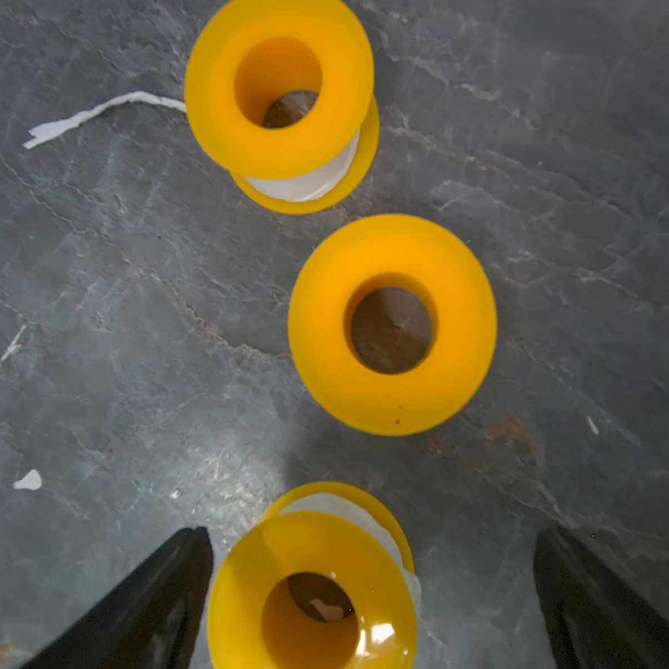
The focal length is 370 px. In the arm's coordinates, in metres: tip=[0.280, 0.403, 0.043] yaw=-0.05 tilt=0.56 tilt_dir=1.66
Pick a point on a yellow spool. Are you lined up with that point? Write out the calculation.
Yellow spool: pixel (388, 252)
Where the gripper would land: (375, 535)
Offset right in the picture ≈ 0.003 m
Offset up in the picture ≈ 0.073 m
Picture right, in the arm's axes = (cos(yaw), sin(yaw)) = (cos(-0.05), sin(-0.05)) = (0.999, -0.050)
Picture up, in the arm's axes = (-sin(yaw), cos(yaw)) = (0.050, 0.999)
Move = offset right × picture right + offset up × picture up = 0.003 × (0.999, -0.050) + 0.073 × (0.050, 0.999) = (0.007, 0.073) m
New position = tip + move = (0.280, 0.403) + (0.007, 0.073) = (0.287, 0.476) m
Distance to move = √(0.007² + 0.073²) = 0.073 m
Lined up (within 0.02 m)? 0.073 ≥ 0.02, so no
